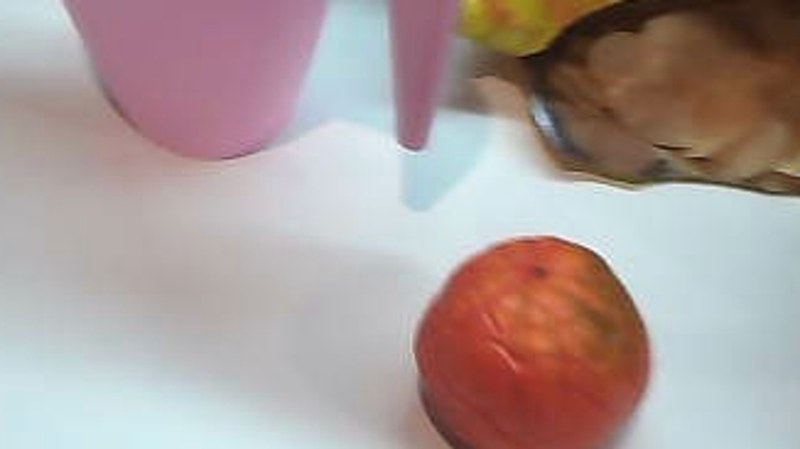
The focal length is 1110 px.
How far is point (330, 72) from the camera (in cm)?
51.5
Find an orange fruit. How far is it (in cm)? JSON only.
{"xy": [533, 359], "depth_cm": 32.9}
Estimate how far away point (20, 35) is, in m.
0.54
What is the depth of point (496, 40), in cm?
48.2
